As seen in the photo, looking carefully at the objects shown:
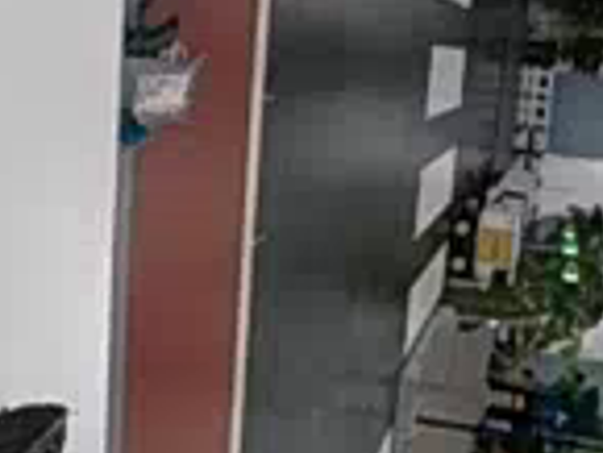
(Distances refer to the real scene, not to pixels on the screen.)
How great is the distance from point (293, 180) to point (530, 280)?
6.421m

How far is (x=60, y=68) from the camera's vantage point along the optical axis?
49.5 cm

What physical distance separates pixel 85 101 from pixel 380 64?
4534mm

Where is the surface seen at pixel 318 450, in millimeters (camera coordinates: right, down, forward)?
(103, 1150, 4745)

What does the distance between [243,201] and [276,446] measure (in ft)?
4.158

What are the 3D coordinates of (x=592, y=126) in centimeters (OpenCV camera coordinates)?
(382.7, -130.9, 1140.1)

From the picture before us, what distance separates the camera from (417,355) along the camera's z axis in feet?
24.153

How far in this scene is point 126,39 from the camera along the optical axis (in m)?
2.169

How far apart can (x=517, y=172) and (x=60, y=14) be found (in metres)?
11.167

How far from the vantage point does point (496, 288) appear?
9.076 meters

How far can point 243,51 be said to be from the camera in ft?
10.083

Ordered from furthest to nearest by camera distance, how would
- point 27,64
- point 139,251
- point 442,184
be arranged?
point 442,184 > point 139,251 > point 27,64

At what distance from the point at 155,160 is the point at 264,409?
1.519 m

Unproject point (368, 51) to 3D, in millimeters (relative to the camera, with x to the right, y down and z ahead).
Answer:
(353, -910, 4639)

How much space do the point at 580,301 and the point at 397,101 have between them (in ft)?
15.535

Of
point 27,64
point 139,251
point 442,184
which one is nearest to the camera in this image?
point 27,64

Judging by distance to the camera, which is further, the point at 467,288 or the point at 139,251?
the point at 467,288

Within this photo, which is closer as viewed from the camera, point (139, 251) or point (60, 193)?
point (60, 193)

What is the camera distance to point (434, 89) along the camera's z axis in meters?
6.709

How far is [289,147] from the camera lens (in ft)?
11.968

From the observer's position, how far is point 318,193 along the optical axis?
13.648 feet

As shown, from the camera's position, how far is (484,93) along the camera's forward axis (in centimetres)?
930.1

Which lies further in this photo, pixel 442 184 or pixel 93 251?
pixel 442 184
